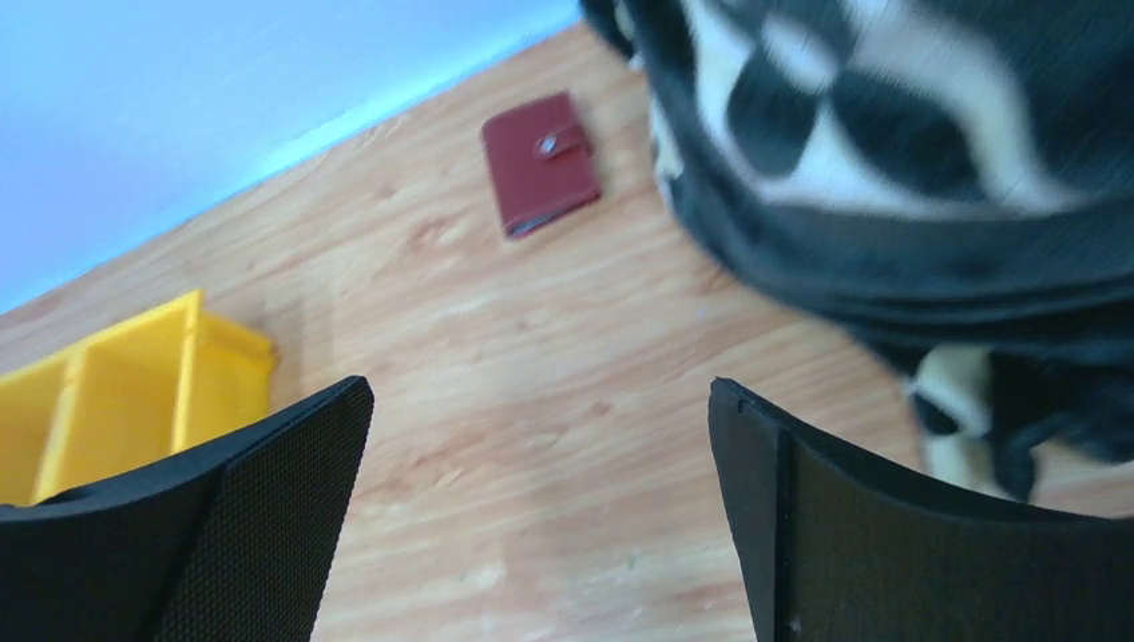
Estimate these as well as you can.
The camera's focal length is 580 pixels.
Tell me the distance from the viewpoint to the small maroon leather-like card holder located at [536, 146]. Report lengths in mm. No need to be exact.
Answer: 425 millimeters
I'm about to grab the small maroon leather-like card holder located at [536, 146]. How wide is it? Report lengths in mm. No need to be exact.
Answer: 76 millimeters
